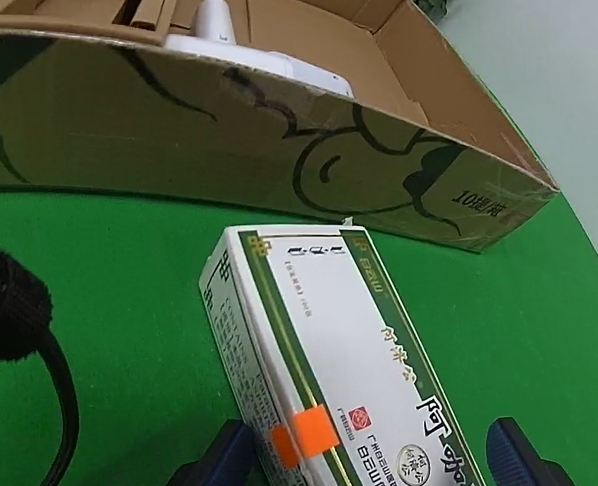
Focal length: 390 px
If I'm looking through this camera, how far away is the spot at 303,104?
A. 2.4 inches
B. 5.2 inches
B
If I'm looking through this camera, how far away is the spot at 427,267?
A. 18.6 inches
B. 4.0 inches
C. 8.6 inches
C
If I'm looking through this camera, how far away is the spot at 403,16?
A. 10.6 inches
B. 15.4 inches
B
